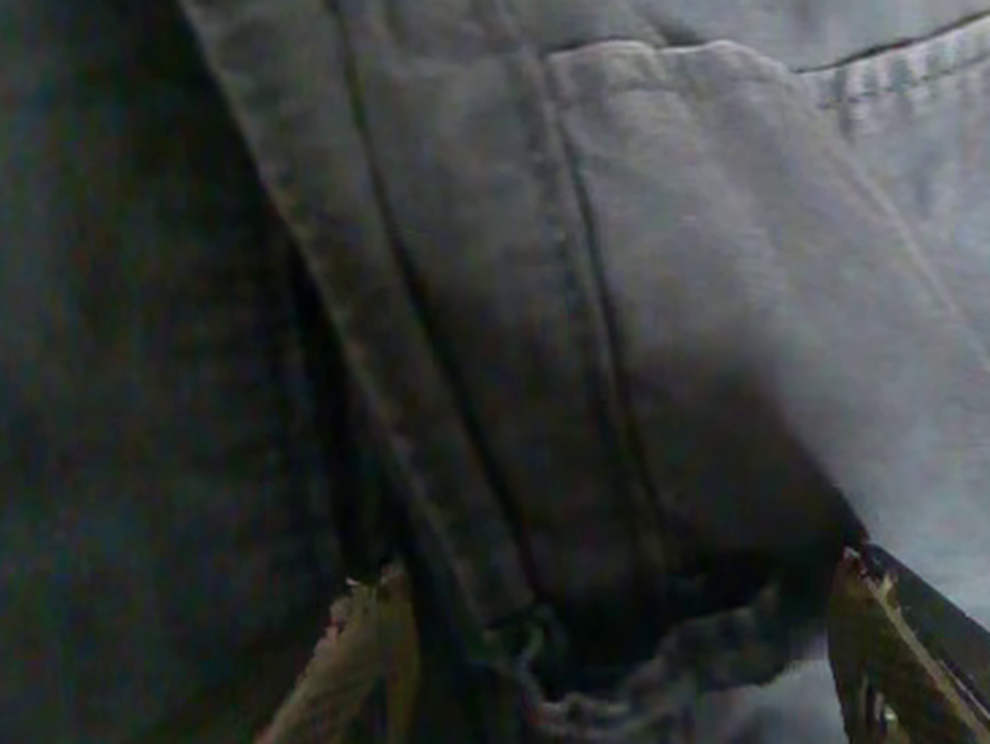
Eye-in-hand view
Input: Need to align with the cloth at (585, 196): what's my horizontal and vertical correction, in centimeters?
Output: left 0.3, then up 4.1
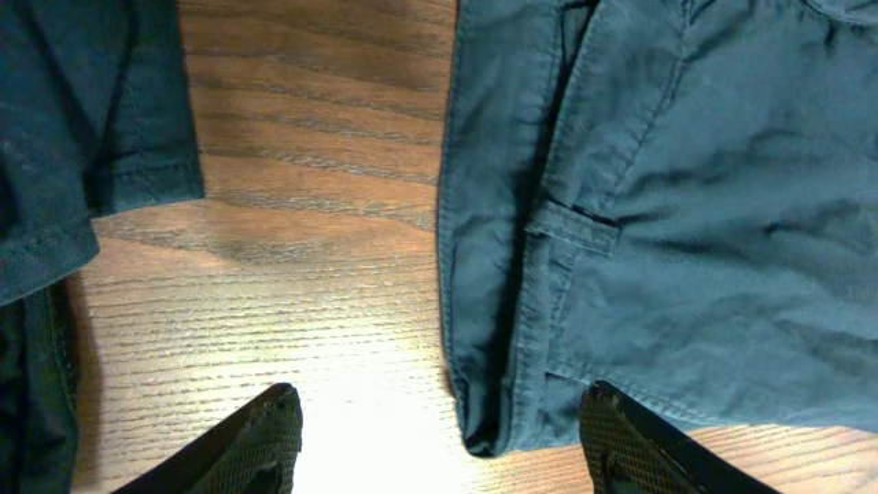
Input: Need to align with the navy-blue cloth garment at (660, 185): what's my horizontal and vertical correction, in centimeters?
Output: right 9.3, then up 1.3
